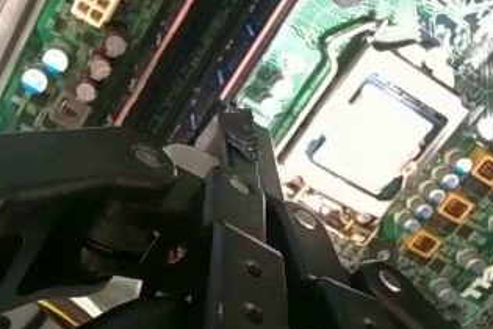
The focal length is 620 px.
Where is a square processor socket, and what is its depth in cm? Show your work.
Location: (385, 113)
Opposite edges: (328, 195), (421, 71)
Apparent size = √((421 − 328)² + (195 − 71)²) = 155 px
Physical size ≈ 5.4 cm
Depth = focal length × physical size ÷ apparent size = 620 × 5.4 ÷ 155 = 21.6 cm
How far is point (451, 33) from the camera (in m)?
0.21
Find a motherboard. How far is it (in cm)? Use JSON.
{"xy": [482, 97], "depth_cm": 21.7}
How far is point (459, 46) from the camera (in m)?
0.21
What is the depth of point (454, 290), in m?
0.25
